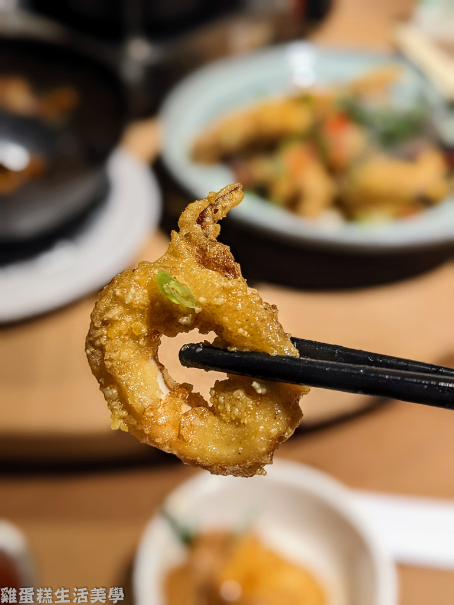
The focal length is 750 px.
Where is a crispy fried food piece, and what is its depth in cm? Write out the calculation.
Pixel: (185, 309)
Opposite edges: (181, 215), (222, 472)
Size in the image = √((222 − 181)² + (472 − 215)²) = 260 px
Real size ≈ 5.3 cm
Distance from the camera = focal length × real size / size in the image = 750 × 5.3 / 260 = 15.3 cm
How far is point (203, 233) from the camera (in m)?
0.155
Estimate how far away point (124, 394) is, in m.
0.152
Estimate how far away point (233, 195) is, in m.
0.155
